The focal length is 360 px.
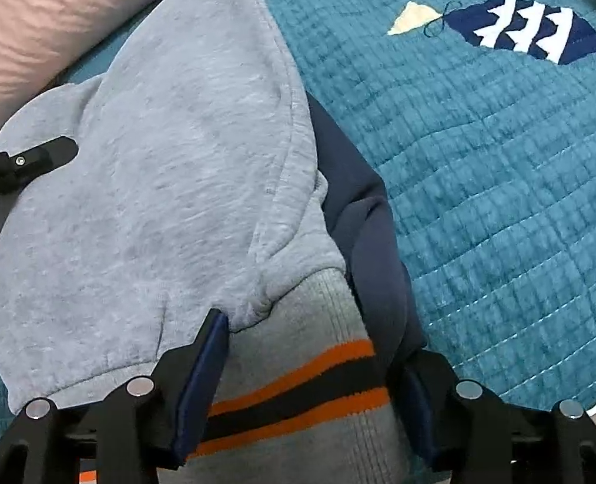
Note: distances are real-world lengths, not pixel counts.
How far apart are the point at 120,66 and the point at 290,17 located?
144 millimetres

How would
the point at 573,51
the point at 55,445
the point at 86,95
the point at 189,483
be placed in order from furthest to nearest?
1. the point at 86,95
2. the point at 573,51
3. the point at 189,483
4. the point at 55,445

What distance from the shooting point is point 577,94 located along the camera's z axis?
125 mm

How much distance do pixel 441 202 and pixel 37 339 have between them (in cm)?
18.6

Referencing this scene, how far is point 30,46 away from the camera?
0.357 metres

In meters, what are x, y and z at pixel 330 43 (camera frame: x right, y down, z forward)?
(0.021, -0.126, 0.205)

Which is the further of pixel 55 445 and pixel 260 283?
pixel 260 283

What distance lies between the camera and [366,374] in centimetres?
9.1

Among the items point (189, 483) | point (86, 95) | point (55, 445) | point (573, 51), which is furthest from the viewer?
point (86, 95)

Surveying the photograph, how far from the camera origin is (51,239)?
0.140 m

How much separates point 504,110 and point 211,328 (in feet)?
0.499

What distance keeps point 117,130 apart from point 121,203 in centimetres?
3.8

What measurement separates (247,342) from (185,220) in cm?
5.0

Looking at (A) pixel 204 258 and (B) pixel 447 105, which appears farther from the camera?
(B) pixel 447 105

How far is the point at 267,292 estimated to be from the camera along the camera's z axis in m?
0.105

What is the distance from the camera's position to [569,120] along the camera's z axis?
12.3cm

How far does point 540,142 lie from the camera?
0.126 metres

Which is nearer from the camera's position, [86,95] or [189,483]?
[189,483]

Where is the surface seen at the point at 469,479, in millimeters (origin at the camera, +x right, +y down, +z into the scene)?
(30, 42, 48)

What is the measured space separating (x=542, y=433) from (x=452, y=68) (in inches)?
6.70

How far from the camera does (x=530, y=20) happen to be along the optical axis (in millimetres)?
152

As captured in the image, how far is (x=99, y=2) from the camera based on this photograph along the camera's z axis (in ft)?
1.135

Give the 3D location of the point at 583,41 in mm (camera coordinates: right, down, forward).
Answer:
(162, -111, 131)
